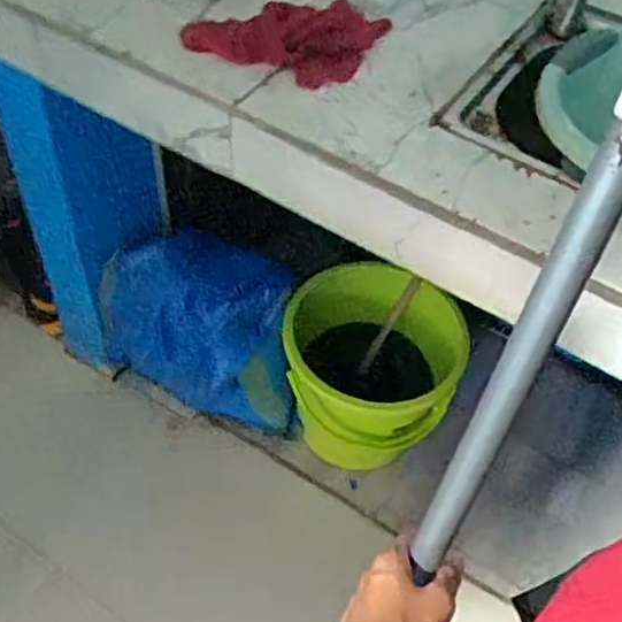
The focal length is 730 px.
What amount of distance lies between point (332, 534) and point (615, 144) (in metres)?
1.818

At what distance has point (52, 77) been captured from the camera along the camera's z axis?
939 millimetres

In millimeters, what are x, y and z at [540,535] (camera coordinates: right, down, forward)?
(470, 459, 1483)

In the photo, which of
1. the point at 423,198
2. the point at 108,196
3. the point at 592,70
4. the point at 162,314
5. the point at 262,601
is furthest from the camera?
the point at 262,601

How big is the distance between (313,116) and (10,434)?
1284 mm

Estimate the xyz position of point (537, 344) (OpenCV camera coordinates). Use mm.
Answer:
(131, 19, 420)

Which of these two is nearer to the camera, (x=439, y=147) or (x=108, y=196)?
(x=439, y=147)

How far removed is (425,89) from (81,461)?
53.68 inches

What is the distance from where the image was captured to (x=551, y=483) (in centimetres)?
148.7

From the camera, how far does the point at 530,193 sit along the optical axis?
753 millimetres

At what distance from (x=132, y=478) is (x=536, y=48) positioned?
1.418 metres

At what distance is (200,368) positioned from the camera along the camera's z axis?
4.556 feet

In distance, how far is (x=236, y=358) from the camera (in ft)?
4.514

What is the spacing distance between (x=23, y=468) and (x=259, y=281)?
904mm

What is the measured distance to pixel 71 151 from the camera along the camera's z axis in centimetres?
113.8

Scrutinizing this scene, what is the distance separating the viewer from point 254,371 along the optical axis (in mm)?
1388

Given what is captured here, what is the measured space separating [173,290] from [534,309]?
0.966m

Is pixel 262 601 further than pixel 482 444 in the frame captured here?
Yes

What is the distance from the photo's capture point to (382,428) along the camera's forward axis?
126.1cm

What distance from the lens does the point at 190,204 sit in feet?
4.023

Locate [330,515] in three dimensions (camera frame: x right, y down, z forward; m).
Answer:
(0.055, 0.572, 2.023)

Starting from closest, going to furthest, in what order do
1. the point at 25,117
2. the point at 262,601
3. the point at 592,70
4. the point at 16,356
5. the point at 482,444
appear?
the point at 482,444
the point at 592,70
the point at 25,117
the point at 16,356
the point at 262,601
